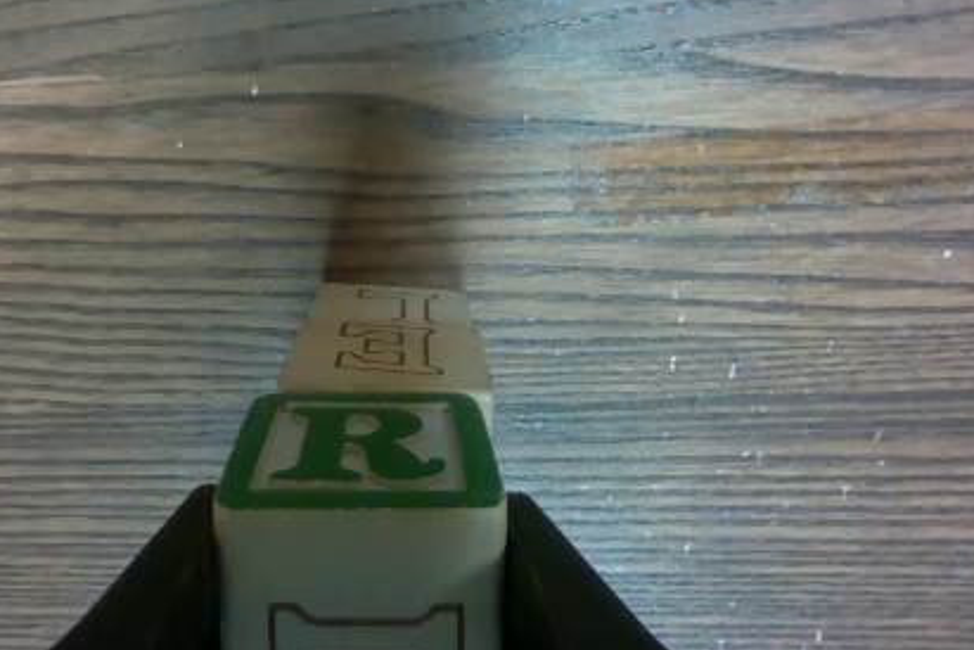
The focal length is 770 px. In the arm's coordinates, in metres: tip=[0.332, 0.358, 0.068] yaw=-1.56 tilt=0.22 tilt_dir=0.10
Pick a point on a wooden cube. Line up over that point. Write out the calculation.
Wooden cube: pixel (387, 338)
Where the gripper would land: (382, 530)
Offset right in the image ≈ -0.001 m
Offset up in the image ≈ 0.014 m
Image right, in the arm's axes = (cos(yaw), sin(yaw)) = (cos(-1.56), sin(-1.56)) = (0.011, -1.000)
Image up, in the arm's axes = (-sin(yaw), cos(yaw)) = (1.000, 0.011)
Move = offset right × image right + offset up × image up = -0.001 × (0.011, -1.000) + 0.014 × (1.000, 0.011) = (0.014, 0.001) m
New position = tip + move = (0.332, 0.358) + (0.014, 0.001) = (0.346, 0.359) m
Distance to move = √(0.014² + 0.001²) = 0.014 m
Lined up before the move (within 0.02 m)? 0.014 < 0.02, so yes
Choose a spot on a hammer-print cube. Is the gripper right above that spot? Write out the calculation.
Hammer-print cube: pixel (361, 501)
Where the gripper would land: (382, 530)
Offset right in the image ≈ -0.002 m
Offset up in the image ≈ 0.012 m
Image right, in the arm's axes = (cos(yaw), sin(yaw)) = (cos(-1.56), sin(-1.56)) = (0.011, -1.000)
Image up, in the arm's axes = (-sin(yaw), cos(yaw)) = (1.000, 0.011)
Move = offset right × image right + offset up × image up = -0.002 × (0.011, -1.000) + 0.012 × (1.000, 0.011) = (0.012, 0.002) m
New position = tip + move = (0.332, 0.358) + (0.012, 0.002) = (0.344, 0.360) m
Distance to move = √(0.012² + 0.002²) = 0.012 m
Lined up (within 0.02 m)? 0.012 < 0.02, so yes
